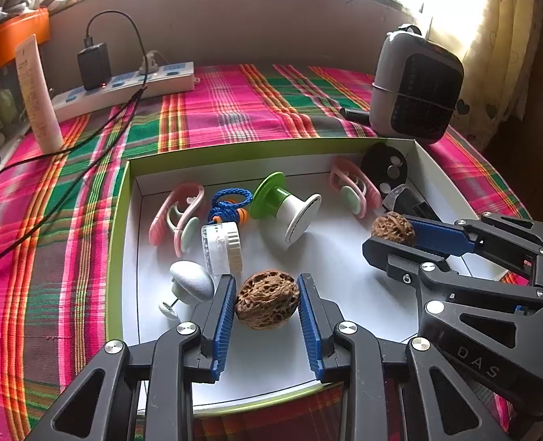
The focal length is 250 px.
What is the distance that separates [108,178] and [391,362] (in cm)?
22.5

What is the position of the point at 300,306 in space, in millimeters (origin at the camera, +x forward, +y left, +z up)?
(106, -13, -39)

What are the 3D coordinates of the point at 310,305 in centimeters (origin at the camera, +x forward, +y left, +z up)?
(9.4, -1.6, -3.4)

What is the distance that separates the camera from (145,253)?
0.14 metres

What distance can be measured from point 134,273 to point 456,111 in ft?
2.76

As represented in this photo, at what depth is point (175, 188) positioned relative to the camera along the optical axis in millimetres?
148

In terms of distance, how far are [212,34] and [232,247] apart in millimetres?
479

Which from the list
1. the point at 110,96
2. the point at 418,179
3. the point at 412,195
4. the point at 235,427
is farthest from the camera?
the point at 110,96

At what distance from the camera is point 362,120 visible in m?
0.27

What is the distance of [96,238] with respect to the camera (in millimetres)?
138

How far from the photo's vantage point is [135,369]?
6.0 cm

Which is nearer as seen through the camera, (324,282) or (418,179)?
(324,282)

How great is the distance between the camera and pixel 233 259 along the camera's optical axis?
11.8cm

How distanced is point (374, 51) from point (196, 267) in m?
0.66

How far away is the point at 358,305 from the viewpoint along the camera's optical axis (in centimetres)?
13.1

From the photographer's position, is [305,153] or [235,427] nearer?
[235,427]

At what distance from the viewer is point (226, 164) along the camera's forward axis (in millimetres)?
163

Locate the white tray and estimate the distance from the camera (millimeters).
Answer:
[344, 282], 140 millimeters
